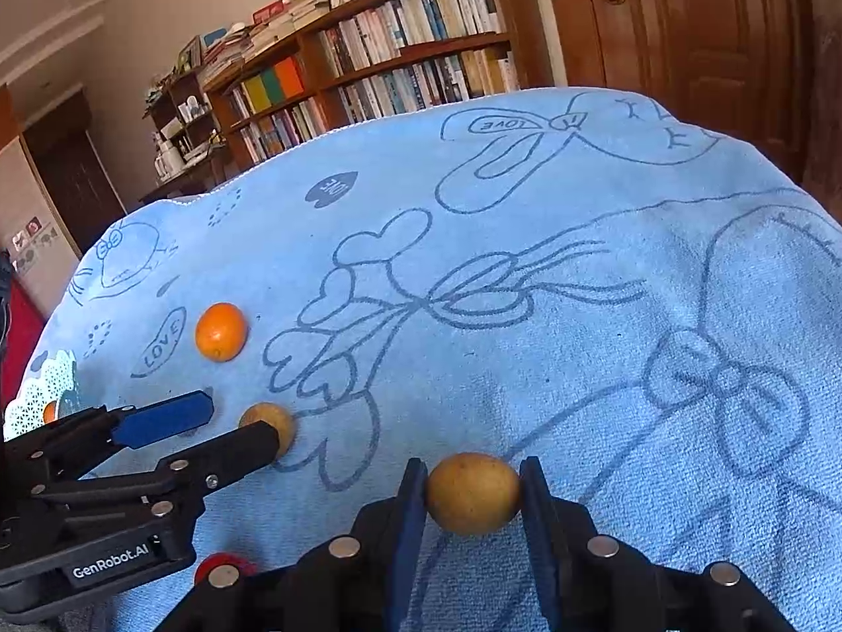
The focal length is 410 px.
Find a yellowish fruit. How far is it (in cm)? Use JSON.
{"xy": [471, 492], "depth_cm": 10.8}
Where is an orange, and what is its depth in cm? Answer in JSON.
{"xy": [221, 331], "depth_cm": 22.3}
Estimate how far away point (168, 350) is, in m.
0.269
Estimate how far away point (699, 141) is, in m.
0.263
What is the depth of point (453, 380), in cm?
18.0
